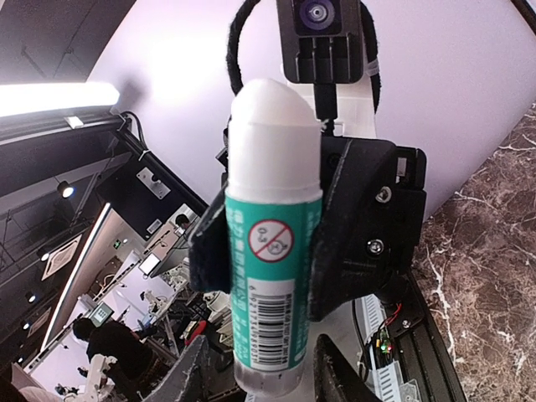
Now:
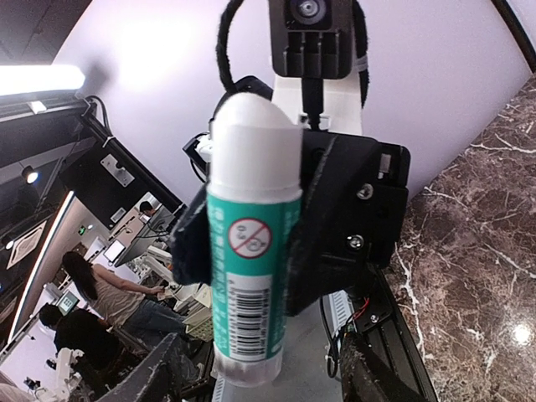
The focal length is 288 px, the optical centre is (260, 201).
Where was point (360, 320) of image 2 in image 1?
[392, 326]
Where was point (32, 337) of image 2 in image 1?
[65, 346]
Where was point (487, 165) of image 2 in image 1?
[516, 166]
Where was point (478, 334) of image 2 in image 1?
[509, 336]
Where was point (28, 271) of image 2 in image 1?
[62, 283]
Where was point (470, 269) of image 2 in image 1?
[500, 271]
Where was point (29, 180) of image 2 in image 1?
[65, 195]
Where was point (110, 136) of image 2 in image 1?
[146, 149]
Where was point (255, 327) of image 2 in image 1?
moved
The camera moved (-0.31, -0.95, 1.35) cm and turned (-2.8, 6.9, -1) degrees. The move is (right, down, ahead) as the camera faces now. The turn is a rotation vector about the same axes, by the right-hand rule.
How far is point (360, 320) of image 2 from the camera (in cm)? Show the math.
In image 1: (392, 326)
Lens distortion: too large to triangulate
Estimated depth: about 46.5 cm
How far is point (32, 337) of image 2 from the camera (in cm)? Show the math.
In image 1: (65, 346)
Lens distortion: too large to triangulate
Estimated depth: about 210.6 cm
